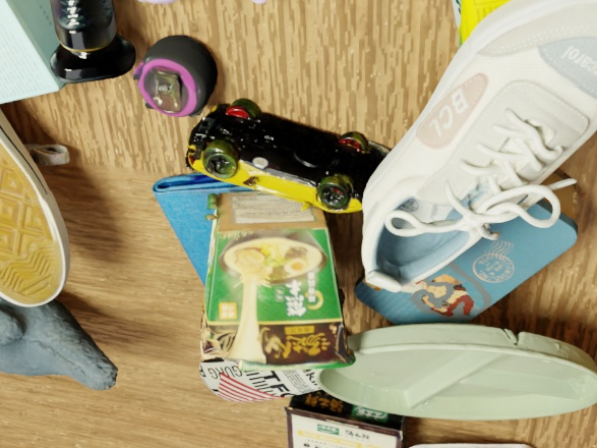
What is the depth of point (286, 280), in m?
0.645
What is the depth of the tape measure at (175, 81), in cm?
68.4
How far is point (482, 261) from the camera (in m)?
0.658
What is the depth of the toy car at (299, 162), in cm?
68.4
